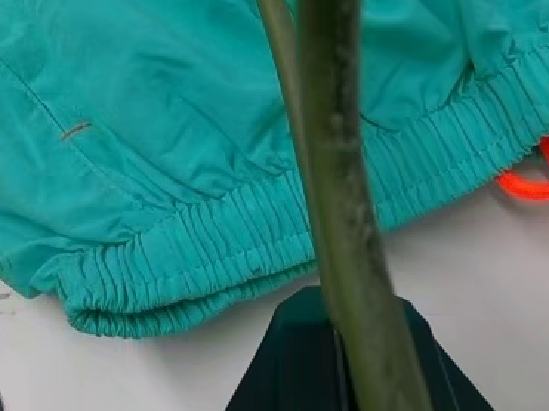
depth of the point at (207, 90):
15.5 centimeters.
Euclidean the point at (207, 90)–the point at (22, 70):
5.6 centimeters.
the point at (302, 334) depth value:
7.0 centimeters.
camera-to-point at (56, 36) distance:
16.6 centimeters.
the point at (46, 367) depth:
17.3 centimeters.
